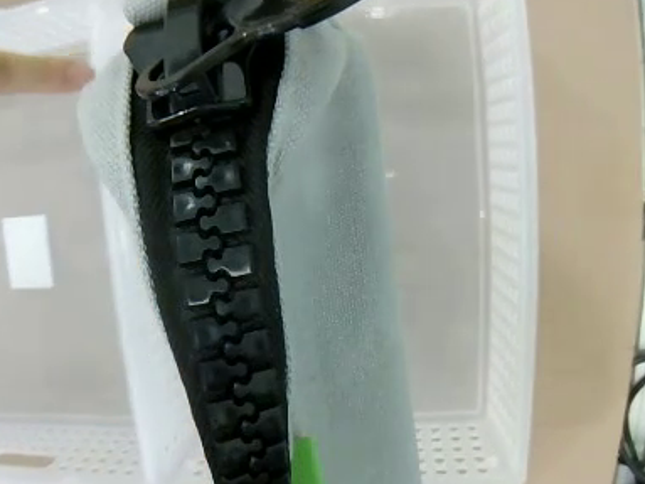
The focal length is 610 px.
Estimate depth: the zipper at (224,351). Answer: 4.2 inches
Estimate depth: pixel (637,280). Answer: 14.2 inches
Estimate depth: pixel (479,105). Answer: 13.9 inches
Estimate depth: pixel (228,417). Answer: 4.3 inches
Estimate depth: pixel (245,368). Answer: 4.3 inches
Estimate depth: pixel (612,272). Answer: 14.3 inches
